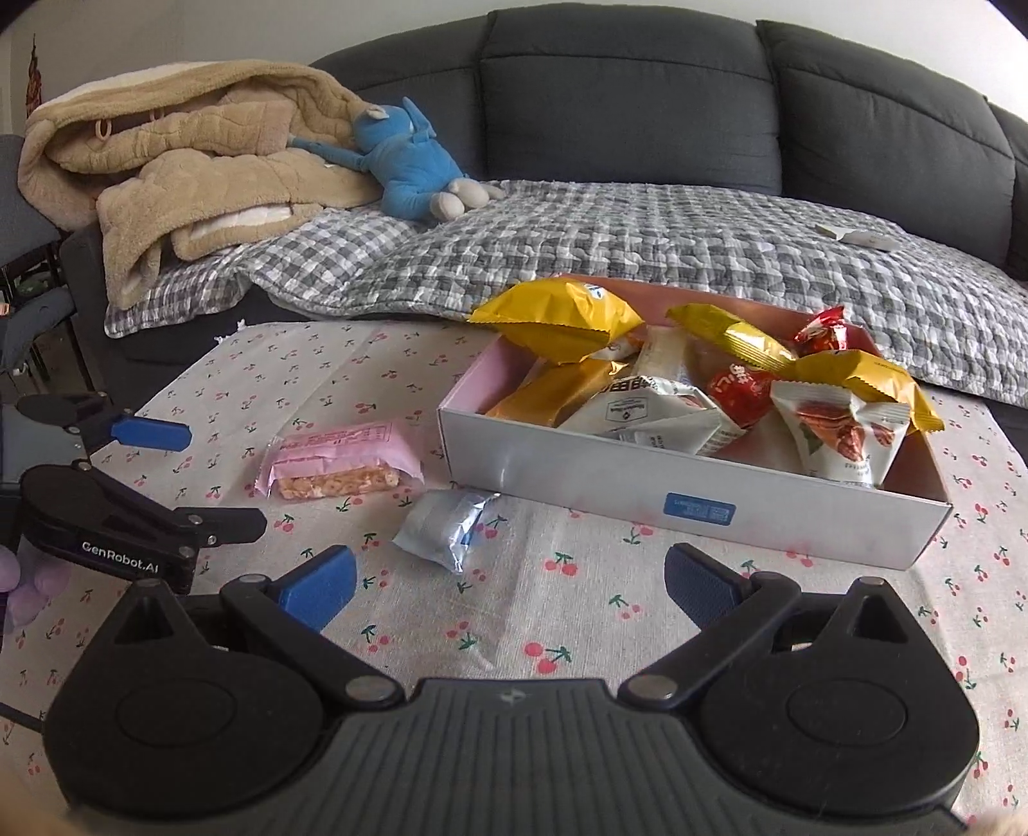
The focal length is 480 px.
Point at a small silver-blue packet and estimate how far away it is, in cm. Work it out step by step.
Position in the image: (444, 521)
Opposite edges: (414, 504), (472, 532)
Size in pixels = √((472 − 414)² + (532 − 504)²) = 64 px
Real size ≈ 3.0 cm
Depth = focal length × real size / size in pixels = 480 × 3.0 / 64 = 22.5 cm
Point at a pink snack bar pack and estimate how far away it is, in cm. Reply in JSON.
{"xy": [341, 460], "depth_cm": 24.1}
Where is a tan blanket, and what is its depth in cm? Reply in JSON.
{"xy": [180, 161], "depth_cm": 55.3}
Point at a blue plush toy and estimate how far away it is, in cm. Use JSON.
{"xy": [412, 161], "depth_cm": 64.8}
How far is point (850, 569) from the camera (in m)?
0.178
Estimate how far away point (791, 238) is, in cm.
37.8
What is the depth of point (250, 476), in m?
0.273
